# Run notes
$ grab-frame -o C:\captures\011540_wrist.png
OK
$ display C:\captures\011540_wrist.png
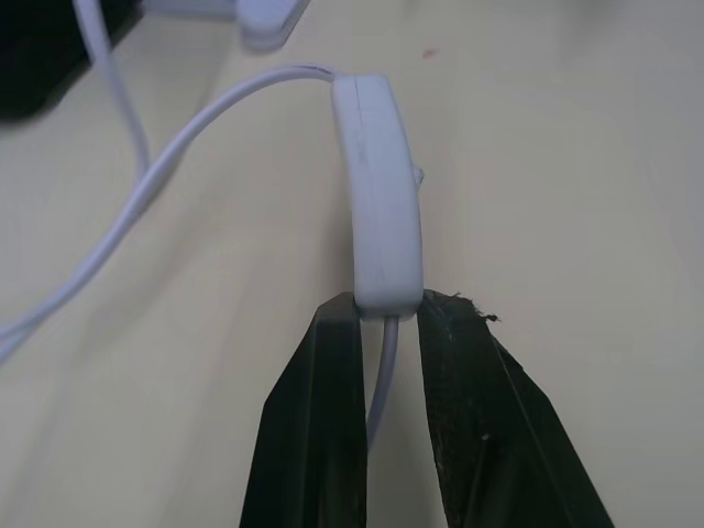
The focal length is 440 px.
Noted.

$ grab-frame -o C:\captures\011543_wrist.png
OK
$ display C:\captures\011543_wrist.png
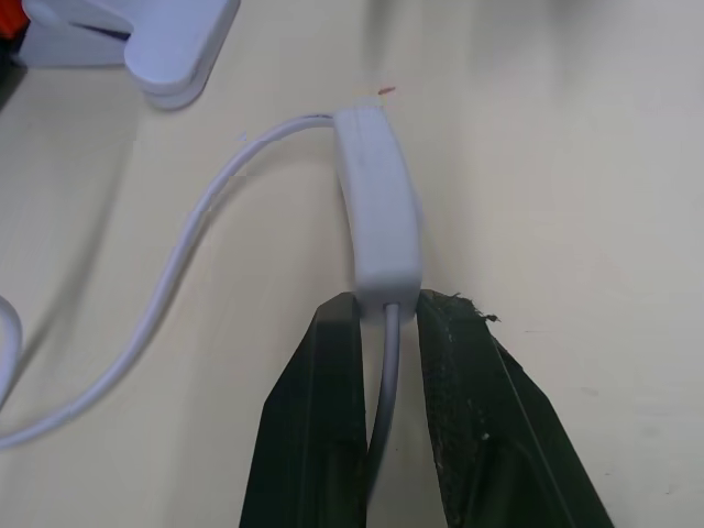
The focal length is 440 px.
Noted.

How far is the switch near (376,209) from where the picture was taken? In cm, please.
9.2
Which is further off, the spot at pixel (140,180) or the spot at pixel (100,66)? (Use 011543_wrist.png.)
spot at pixel (100,66)
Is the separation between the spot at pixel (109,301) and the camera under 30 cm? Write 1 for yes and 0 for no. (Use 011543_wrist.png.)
1
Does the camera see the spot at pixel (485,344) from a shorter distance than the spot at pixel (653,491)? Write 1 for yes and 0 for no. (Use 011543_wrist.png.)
1
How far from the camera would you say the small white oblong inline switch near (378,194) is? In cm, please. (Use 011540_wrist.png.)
8.6
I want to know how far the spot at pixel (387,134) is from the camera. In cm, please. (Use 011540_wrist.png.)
9.1
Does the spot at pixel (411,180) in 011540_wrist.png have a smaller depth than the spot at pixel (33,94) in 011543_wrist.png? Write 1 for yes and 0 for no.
1
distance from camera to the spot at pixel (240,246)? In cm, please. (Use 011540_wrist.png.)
17.1
